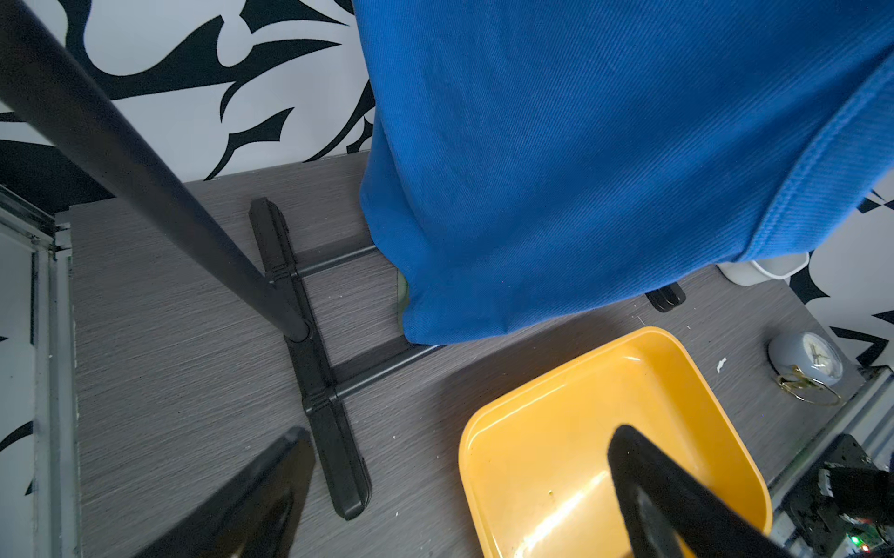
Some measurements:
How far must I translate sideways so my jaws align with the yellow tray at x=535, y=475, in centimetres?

10.0 cm right.

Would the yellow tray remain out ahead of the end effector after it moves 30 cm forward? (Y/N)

N.

